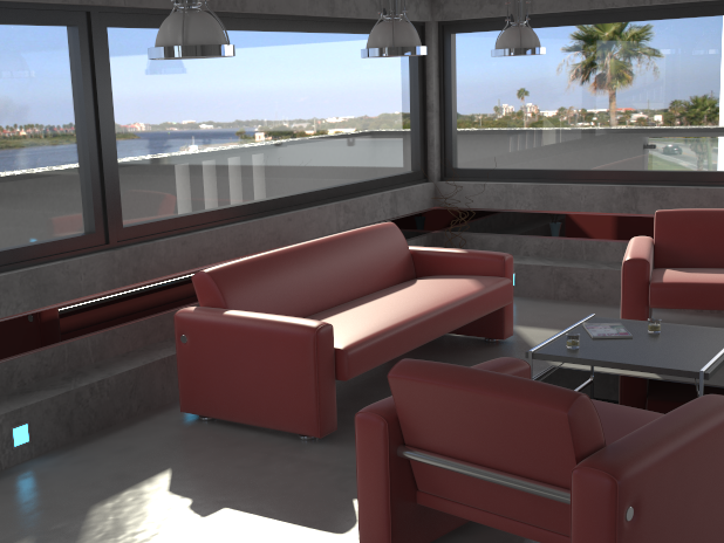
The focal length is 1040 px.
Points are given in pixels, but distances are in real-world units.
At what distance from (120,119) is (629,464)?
4.30 meters

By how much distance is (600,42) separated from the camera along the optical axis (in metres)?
9.17

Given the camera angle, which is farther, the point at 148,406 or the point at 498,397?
the point at 148,406

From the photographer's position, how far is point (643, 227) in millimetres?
9043

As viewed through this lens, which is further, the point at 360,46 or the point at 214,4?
the point at 360,46

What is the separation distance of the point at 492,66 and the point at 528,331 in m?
2.89

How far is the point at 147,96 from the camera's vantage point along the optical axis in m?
6.83

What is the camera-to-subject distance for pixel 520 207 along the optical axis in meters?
9.61

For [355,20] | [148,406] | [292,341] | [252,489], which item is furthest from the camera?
[355,20]

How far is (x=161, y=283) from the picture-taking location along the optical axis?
6840 millimetres

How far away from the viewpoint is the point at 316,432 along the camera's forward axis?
223 inches

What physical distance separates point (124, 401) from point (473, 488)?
287 centimetres

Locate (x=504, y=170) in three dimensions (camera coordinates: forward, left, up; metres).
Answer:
(9.77, -1.32, 0.94)

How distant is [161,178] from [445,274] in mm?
2250

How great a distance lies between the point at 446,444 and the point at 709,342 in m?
2.58

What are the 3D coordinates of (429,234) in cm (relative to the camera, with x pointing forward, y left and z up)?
(1000, -64, 35)

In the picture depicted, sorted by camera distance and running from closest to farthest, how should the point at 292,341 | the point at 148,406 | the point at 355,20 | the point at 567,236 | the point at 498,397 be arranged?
the point at 498,397 < the point at 292,341 < the point at 148,406 < the point at 355,20 < the point at 567,236

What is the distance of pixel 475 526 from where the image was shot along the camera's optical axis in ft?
15.1

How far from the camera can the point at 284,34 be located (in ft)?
26.5

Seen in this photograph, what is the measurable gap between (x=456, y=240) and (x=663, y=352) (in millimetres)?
4390

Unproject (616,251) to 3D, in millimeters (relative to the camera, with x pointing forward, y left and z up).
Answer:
(9202, -2225, 177)

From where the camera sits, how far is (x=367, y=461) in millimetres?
4134

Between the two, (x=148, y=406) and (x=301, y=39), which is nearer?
(x=148, y=406)
